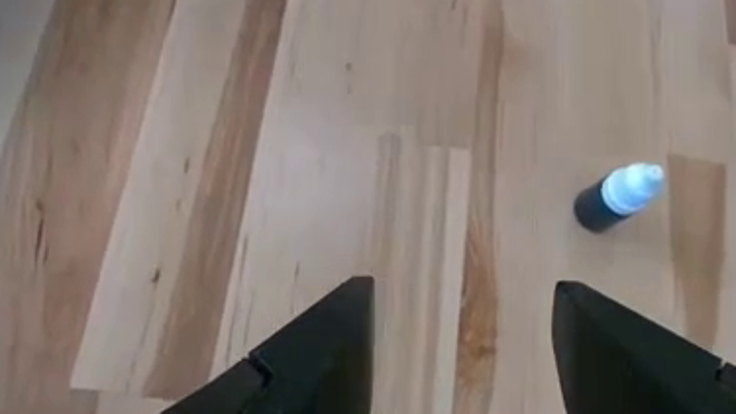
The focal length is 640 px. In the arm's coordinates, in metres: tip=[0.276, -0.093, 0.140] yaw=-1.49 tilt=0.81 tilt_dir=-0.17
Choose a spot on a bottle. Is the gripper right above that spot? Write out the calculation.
Bottle: at (621, 195)
Spot straight below the gripper: (351, 409)
Offset right in the picture ≈ 0.096 m
Offset up in the picture ≈ 0.079 m
Picture right, in the arm's axes = (cos(yaw), sin(yaw)) = (cos(-1.49), sin(-1.49)) = (0.081, -0.997)
Picture up, in the arm's axes = (-sin(yaw), cos(yaw)) = (0.997, 0.081)
Move = offset right × picture right + offset up × picture up = 0.096 × (0.081, -0.997) + 0.079 × (0.997, 0.081) = (0.087, -0.089) m
Goal = tip + move = (0.276, -0.093) + (0.087, -0.089) = (0.363, -0.182) m
Length of the move = √(0.087² + (-0.089)²) = 0.124 m
Lined up (within 0.02 m)? 0.124 ≥ 0.02, so no
